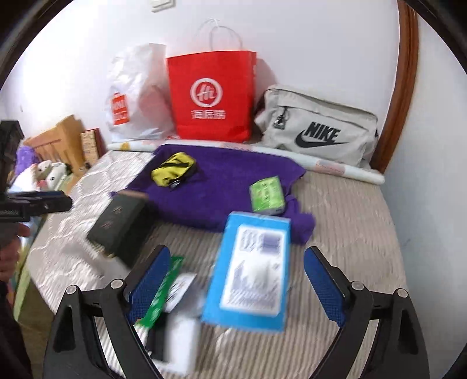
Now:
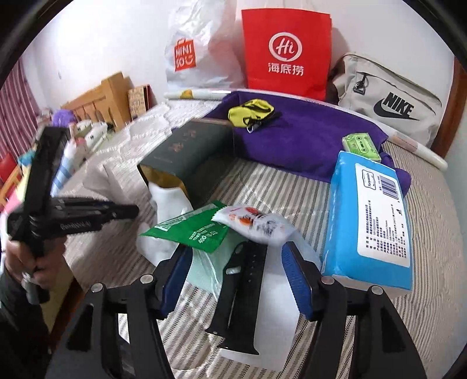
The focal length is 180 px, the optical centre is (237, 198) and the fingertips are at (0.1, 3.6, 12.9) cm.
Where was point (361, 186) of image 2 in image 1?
[237, 249]
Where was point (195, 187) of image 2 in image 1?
[125, 254]
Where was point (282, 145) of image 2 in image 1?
[195, 203]
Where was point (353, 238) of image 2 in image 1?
[217, 298]
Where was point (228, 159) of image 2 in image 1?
[150, 222]
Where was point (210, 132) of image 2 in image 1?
[131, 207]
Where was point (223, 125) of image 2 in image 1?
[140, 198]
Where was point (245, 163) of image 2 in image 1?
[164, 224]
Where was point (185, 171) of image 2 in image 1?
[115, 245]
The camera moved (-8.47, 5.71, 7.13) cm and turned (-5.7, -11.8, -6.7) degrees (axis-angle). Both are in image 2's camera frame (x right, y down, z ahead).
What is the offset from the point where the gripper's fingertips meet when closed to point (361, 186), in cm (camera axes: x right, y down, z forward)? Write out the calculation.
Match in image 1: (237, 249)
Lens distortion: too large to triangulate
Depth by eye: about 15.0 cm
Right of the camera: about 12.5 cm
Down from the camera: about -1.2 cm
Offset = (right, down, depth) - fingertips = (12.5, -1.2, 15.0) - (0.1, 3.6, 12.9) = (12.4, -4.8, 2.1) cm
Would closing now pinch that exact spot? no
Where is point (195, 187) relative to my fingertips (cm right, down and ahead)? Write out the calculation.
Match in image 1: (125, 254)
Lens distortion: too large to triangulate
Depth by eye: about 19.7 cm
Right of the camera = (x - centre x) * depth / focal length = (195 - 237) * 19.7 / 180 = -4.6 cm
Down from the camera = (y - centre y) * depth / focal length = (187 - 198) * 19.7 / 180 = -1.2 cm
Offset = (right, down, depth) - fingertips = (-4.6, -1.2, 19.7) - (0.1, 3.6, 12.9) = (-4.7, -4.8, 6.8) cm
Would closing now pinch that exact spot? no
